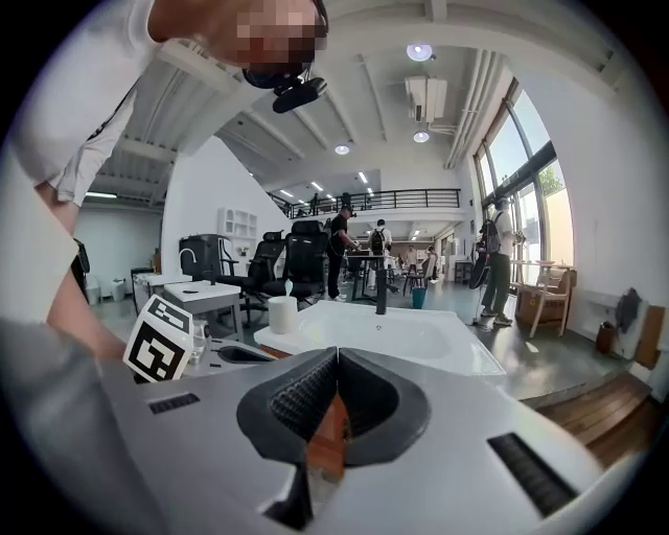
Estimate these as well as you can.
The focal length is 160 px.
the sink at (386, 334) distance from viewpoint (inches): 21.2
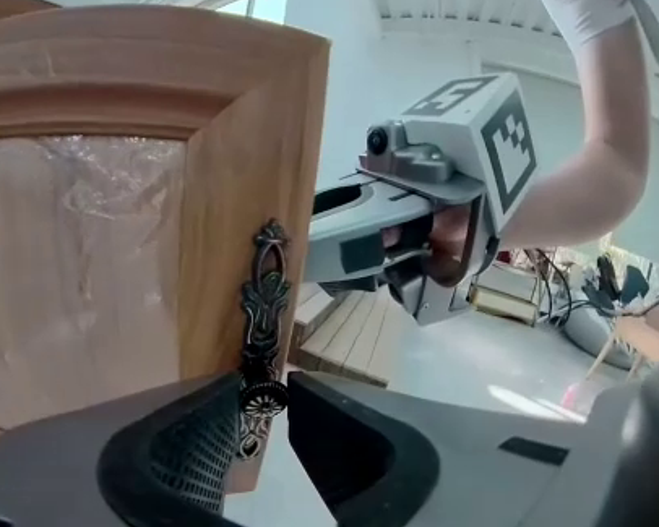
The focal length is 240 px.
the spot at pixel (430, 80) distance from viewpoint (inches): 94.6
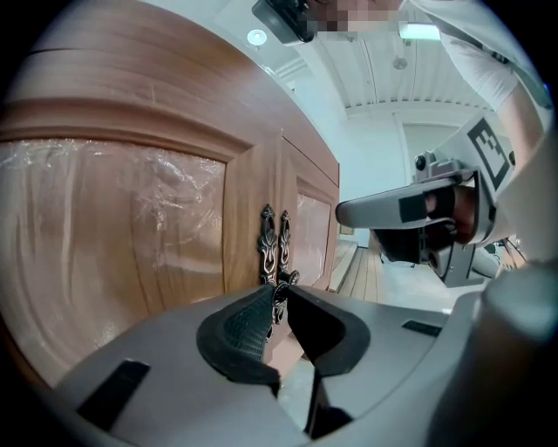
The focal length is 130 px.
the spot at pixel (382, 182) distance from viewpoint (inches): 81.7
